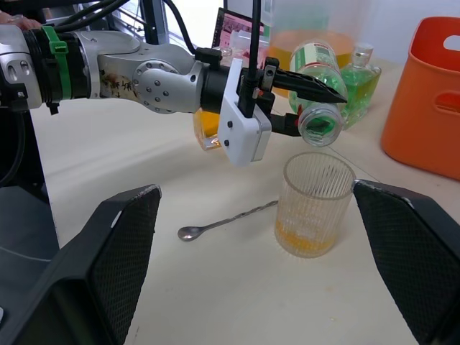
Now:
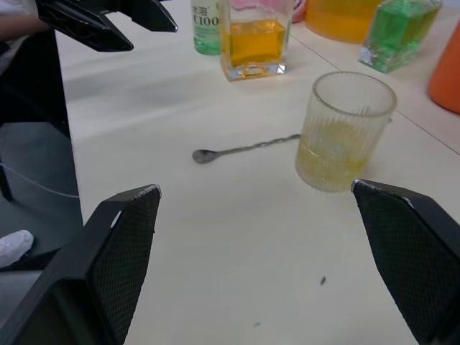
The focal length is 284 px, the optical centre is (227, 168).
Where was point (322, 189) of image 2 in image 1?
[301, 255]
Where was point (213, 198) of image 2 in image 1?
[202, 277]
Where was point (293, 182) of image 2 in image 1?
[275, 251]
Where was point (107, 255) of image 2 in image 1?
on the gripper
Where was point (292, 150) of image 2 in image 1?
[270, 218]
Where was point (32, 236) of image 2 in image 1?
[2, 309]
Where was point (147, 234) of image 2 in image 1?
on the gripper
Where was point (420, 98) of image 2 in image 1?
[376, 152]
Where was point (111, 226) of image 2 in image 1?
on the gripper
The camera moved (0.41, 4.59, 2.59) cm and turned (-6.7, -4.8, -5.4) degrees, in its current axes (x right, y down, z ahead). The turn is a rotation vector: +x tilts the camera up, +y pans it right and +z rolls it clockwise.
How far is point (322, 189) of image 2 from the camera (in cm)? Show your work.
Same point in image 1: (301, 255)
Lens distortion: small
Without the rotation = (301, 255) rotated by (6.7, 4.8, 5.4) degrees = (317, 229)
Parallax in y = 229 − 189 = 40 px
Pixels from centre = 229 − 168 = 61 px
Depth = (focal length × move down − pixels from centre × move ahead) / parallax = (284 × 4.59 − 61 × 2.59) / 40 = (1303.56 − 157.99) / 40 = 1145.57 / 40 = 28.6 cm
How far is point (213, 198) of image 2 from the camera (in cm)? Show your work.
Same point in image 1: (202, 277)
Lens distortion: small
Without the rotation = (202, 277) rotated by (6.7, 4.8, 5.4) degrees = (218, 238)
Parallax in y = 238 − 198 = 40 px
Pixels from centre = 238 − 168 = 70 px
Depth = (focal length × move down − pixels from centre × move ahead) / parallax = (284 × 4.59 − 70 × 2.59) / 40 = (1303.56 − 181.3) / 40 = 1122.26 / 40 = 28.1 cm
